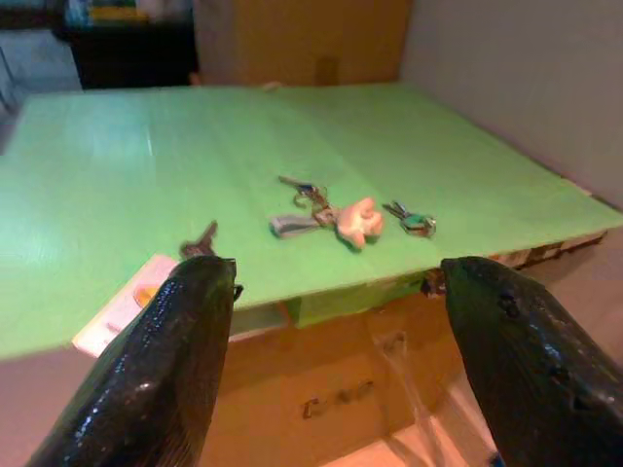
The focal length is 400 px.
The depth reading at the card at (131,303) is 26 centimeters.
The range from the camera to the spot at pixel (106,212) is 34 centimeters.
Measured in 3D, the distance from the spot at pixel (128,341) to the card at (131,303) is 22 centimeters.
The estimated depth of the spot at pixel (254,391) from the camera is 43 centimeters.
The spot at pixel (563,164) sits 51 centimeters from the camera.
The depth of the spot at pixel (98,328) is 24 centimeters.
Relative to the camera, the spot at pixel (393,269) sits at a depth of 32 centimeters.
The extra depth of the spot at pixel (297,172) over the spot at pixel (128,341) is 37 centimeters.
